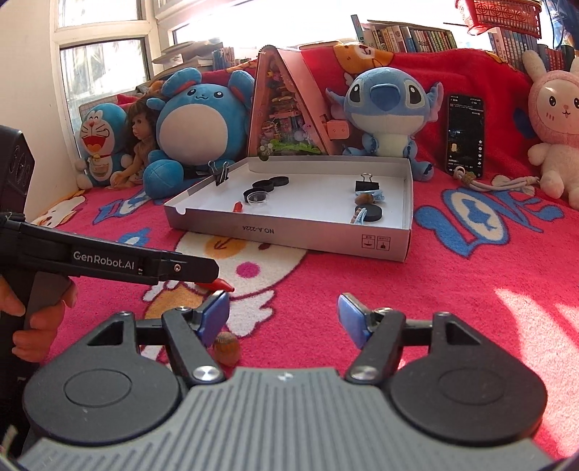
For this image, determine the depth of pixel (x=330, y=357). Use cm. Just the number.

16.7

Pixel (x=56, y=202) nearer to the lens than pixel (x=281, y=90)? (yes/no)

no

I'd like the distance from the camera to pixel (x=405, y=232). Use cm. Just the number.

22.1

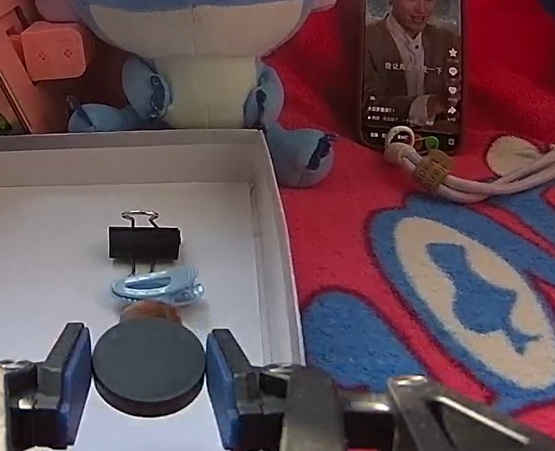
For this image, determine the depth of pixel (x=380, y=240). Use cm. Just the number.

30.1

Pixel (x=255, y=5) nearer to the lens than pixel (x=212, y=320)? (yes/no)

no

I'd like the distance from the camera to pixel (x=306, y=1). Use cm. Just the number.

33.1

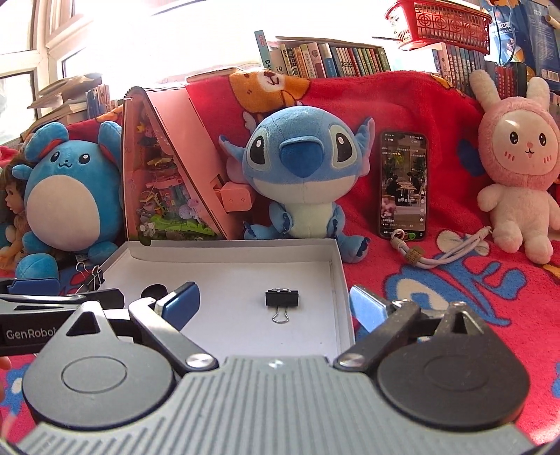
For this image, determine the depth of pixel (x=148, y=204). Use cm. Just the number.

34.8

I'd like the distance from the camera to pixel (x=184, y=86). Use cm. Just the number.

34.2

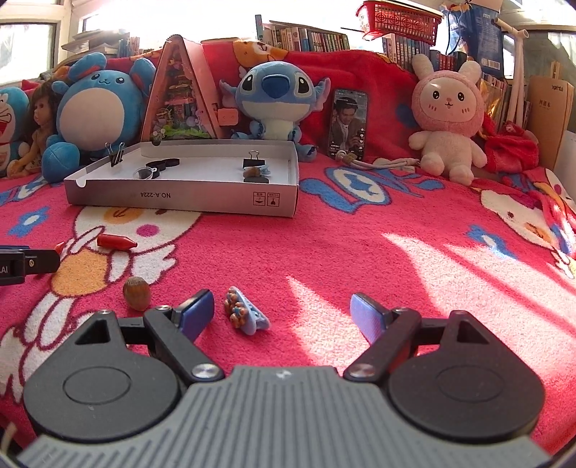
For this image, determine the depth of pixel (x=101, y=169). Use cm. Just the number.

34.2

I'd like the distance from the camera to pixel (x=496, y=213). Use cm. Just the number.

32.3

